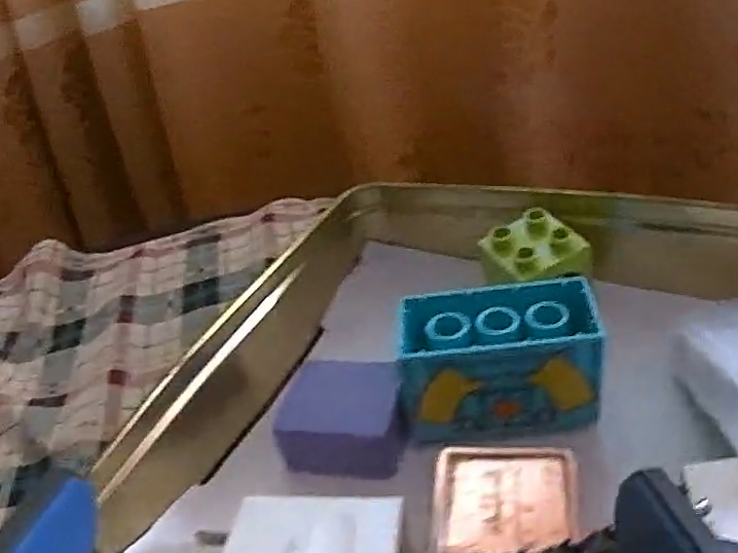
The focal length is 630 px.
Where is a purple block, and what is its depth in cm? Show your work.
Position in the image: (339, 425)
Opposite edges: (276, 416), (401, 421)
Size in pixels = √((401 - 276)² + (421 - 416)²) = 125 px
Physical size ≈ 4.2 cm
Depth = focal length × physical size / size in pixels = 630 × 4.2 / 125 = 21.2 cm
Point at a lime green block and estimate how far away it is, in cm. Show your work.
Position in the image: (527, 248)
Opposite edges: (479, 250), (582, 238)
Size in pixels = √((582 - 479)² + (250 - 238)²) = 104 px
Physical size ≈ 3.9 cm
Depth = focal length × physical size / size in pixels = 630 × 3.9 / 104 = 23.6 cm
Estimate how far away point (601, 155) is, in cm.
48.3
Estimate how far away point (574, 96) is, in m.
0.448
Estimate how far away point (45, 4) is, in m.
0.513
